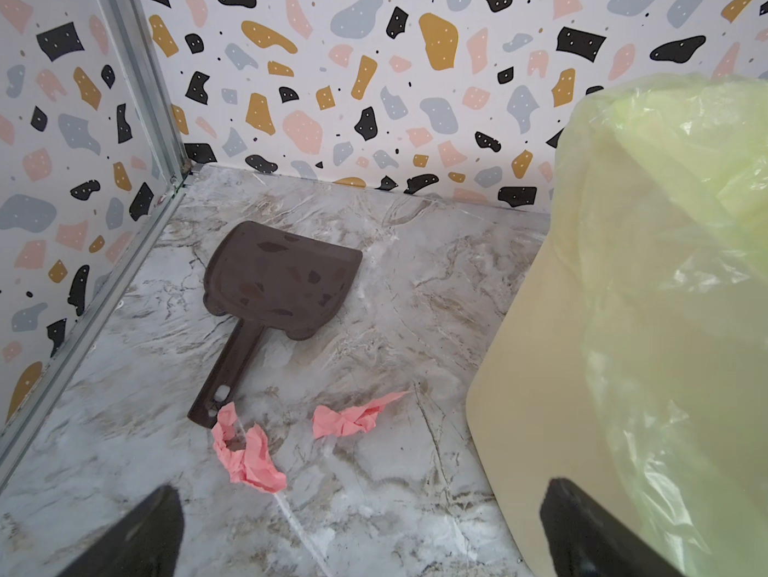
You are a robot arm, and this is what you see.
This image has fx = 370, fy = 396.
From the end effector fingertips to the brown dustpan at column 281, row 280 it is 35 cm.
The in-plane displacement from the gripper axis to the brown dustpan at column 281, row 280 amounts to 9 cm left and 9 cm down.
